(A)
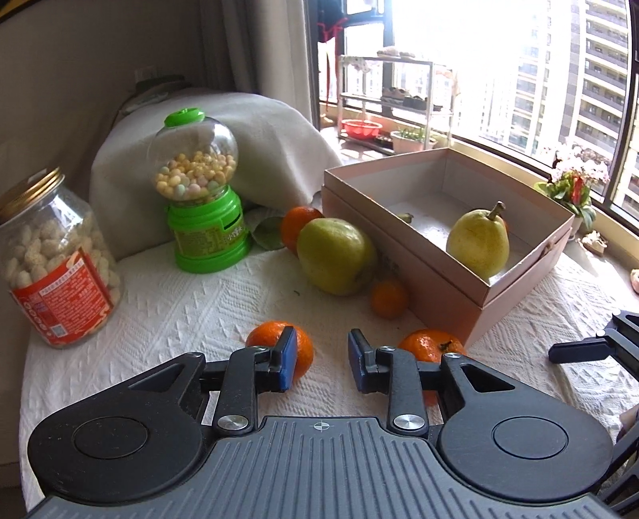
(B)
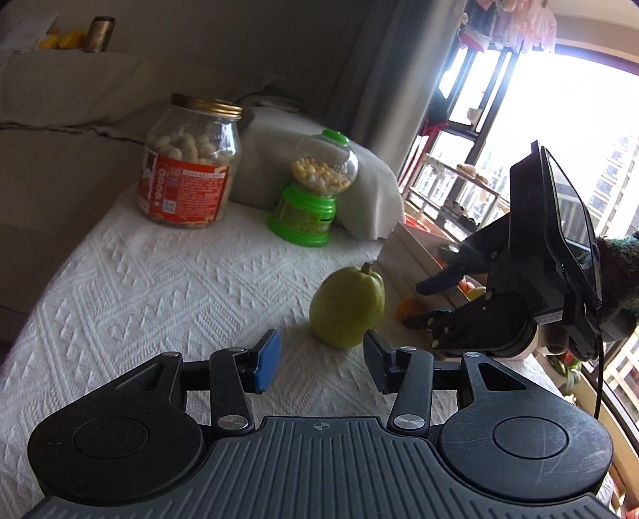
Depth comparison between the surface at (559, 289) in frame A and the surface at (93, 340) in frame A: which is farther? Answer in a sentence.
Between the surface at (559, 289) in frame A and the surface at (93, 340) in frame A, the more distant from the lens is the surface at (559, 289) in frame A.
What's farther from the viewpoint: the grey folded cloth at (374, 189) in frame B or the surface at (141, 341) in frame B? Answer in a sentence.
Of the grey folded cloth at (374, 189) in frame B and the surface at (141, 341) in frame B, the one sitting further away is the grey folded cloth at (374, 189) in frame B.
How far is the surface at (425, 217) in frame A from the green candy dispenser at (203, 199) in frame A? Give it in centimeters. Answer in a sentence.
distance from the surface at (425, 217) in frame A to the green candy dispenser at (203, 199) in frame A is roughly 24.6cm
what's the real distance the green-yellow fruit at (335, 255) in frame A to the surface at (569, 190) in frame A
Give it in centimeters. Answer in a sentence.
The real-world distance between the green-yellow fruit at (335, 255) in frame A and the surface at (569, 190) in frame A is approximately 159.6cm.
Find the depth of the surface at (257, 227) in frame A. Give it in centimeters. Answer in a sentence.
Relative to the camera, the surface at (257, 227) in frame A sits at a depth of 31.5cm.
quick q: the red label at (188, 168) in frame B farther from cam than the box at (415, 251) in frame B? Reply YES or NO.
NO.
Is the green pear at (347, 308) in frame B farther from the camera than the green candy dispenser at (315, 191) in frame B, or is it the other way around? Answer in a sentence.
Comparing how far the green pear at (347, 308) in frame B and the green candy dispenser at (315, 191) in frame B are from the camera, the farther is the green candy dispenser.
